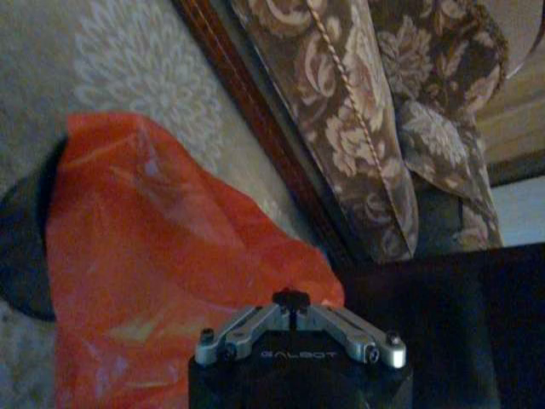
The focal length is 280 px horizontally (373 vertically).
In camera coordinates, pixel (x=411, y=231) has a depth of 42.7 in.
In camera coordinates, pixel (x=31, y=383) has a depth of 18.8 in.
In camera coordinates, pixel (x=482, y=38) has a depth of 48.3 in.
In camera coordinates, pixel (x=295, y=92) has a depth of 29.8 in.
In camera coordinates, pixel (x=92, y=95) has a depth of 24.9 in.
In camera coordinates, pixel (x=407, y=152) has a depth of 45.7 in.
